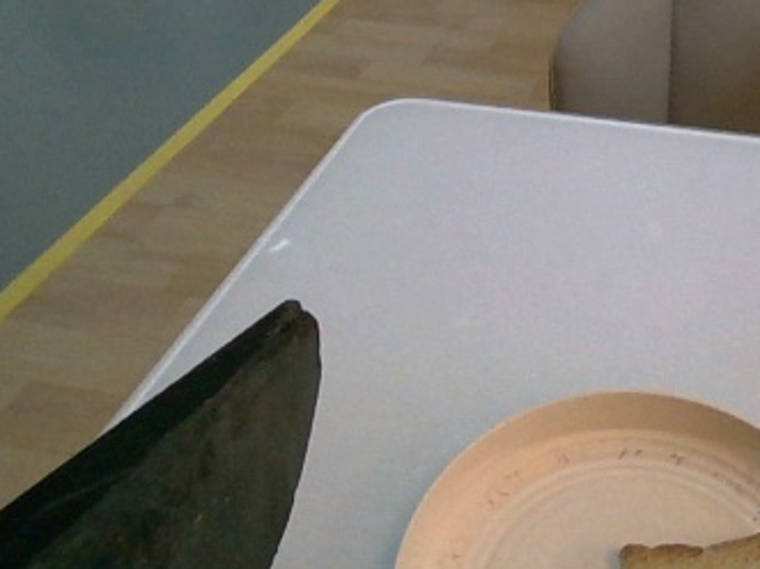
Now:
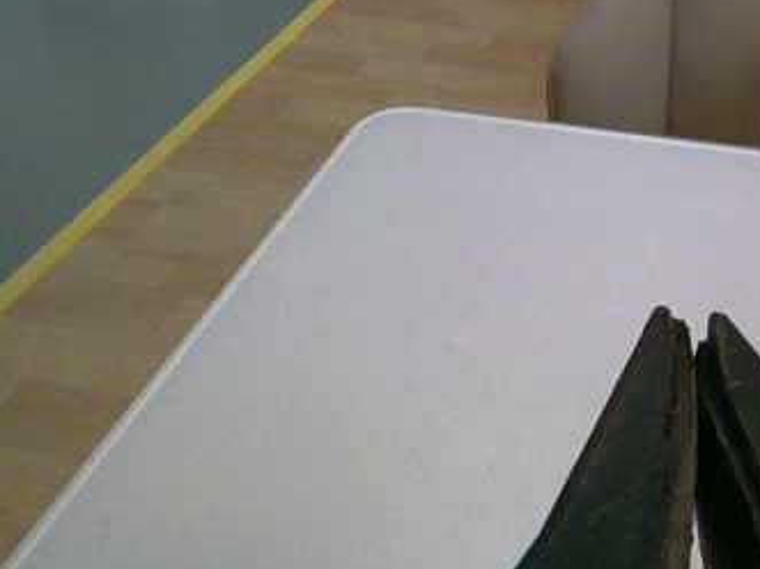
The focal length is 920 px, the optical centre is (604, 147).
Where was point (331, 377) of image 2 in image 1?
[337, 358]
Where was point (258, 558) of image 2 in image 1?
hidden
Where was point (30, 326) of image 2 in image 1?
[34, 329]
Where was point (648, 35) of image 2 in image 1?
[649, 27]
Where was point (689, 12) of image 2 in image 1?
[690, 3]
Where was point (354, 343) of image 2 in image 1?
[360, 325]
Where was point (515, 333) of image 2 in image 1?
[520, 315]
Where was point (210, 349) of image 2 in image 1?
[216, 333]
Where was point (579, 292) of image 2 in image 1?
[583, 275]
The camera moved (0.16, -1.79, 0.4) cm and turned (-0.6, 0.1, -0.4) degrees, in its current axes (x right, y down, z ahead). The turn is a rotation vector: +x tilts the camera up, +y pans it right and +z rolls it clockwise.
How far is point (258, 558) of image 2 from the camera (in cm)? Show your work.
Same point in image 1: hidden, so can't triangulate
Depth by eye ≈ 46.1 cm
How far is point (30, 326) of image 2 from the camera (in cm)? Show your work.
Same point in image 1: (34, 329)
Lens distortion: small
With the camera's turn undone = (34, 329) rotated by (0.6, -0.1, 0.4) degrees = (32, 315)
Disparity in y = 315 − 326 = -11 px
Pixels from centre = 315 − 147 = 168 px
Depth = (focal length × move down − pixels from centre × move ahead) / disparity = (920 × (-1.79) − 168 × 0.4) / (-11) = (-1646.8 − 67.2) / (-11) = -1714 / (-11) = 155.8 cm
